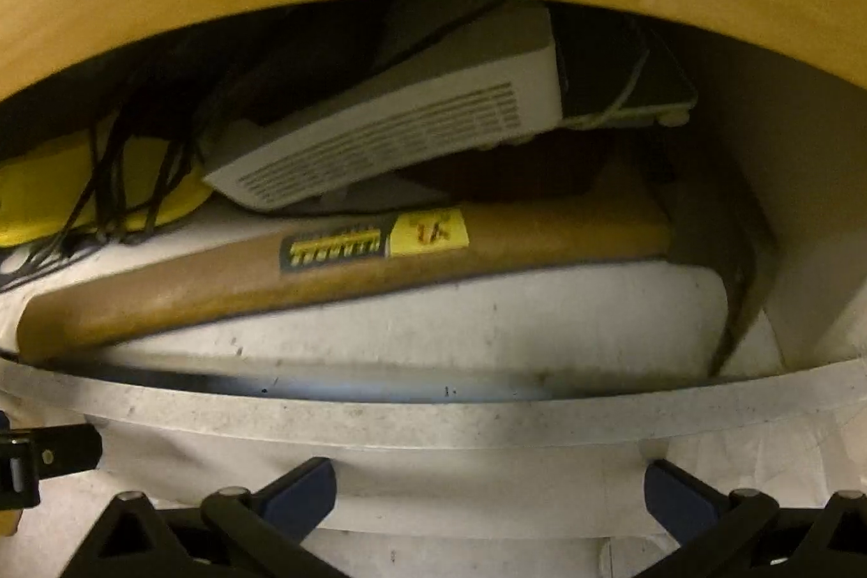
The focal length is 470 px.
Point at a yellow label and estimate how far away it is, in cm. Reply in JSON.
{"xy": [427, 232], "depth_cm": 15.3}
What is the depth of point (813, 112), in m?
0.129
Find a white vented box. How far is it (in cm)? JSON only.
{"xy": [484, 85], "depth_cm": 13.2}
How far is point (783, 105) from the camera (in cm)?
14.5
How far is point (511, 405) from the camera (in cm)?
12.3
